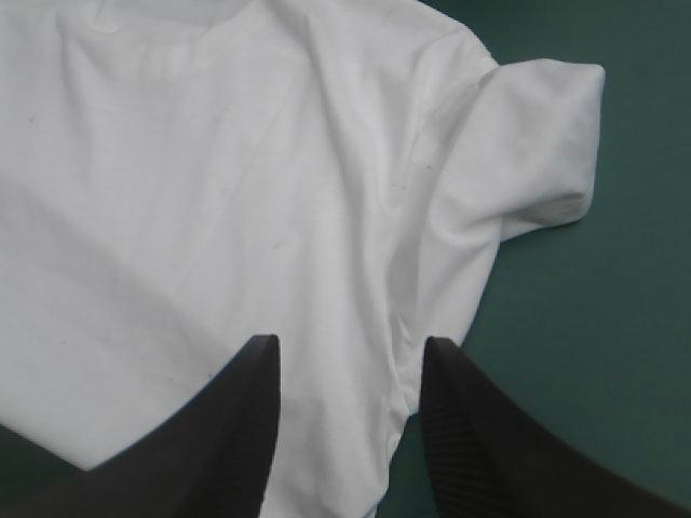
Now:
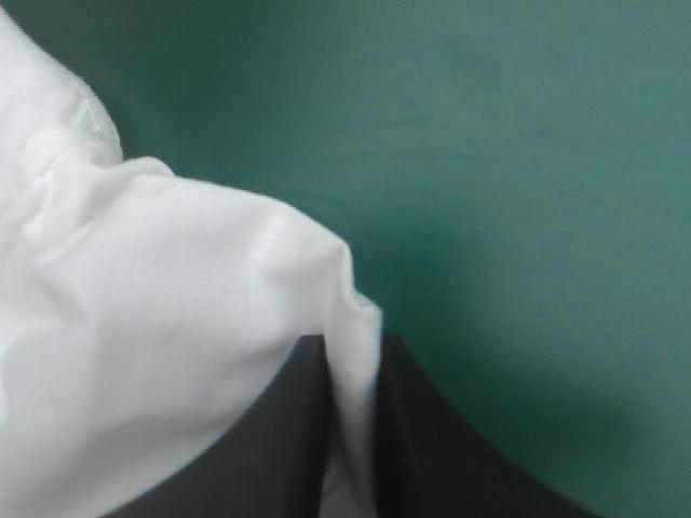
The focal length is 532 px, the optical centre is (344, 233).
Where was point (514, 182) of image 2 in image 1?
[656, 107]
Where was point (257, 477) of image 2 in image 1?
on the gripper
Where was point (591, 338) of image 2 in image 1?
[687, 168]
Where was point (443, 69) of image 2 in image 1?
[627, 63]
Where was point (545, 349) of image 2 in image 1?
[666, 171]
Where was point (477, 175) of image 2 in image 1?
[640, 103]
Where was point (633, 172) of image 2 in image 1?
out of view
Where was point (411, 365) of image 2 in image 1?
on the gripper
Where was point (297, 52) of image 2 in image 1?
[563, 50]
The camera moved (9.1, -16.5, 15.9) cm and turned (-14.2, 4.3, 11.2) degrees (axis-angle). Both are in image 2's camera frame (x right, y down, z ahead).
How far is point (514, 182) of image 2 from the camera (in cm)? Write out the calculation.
Match in image 1: (656, 107)
Lens distortion: small
With the camera's turn undone = (656, 107) rotated by (14.2, -4.3, -11.2) degrees = (590, -96)
Shift in y = -96 − 182 = -278 px
Pixels from centre = -96 − 233 = -329 px
Depth = (focal length × move down − pixels from centre × move ahead) ÷ shift = (532 × (-16.5) − (-329) × 15.9) ÷ (-278) = (-8778 − (-5231.1)) ÷ (-278) = -3546.9 ÷ (-278) = 12.8 cm
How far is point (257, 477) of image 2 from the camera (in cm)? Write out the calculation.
Match in image 1: it moves with the camera, so can't triangulate
Depth ≈ 6.7 cm
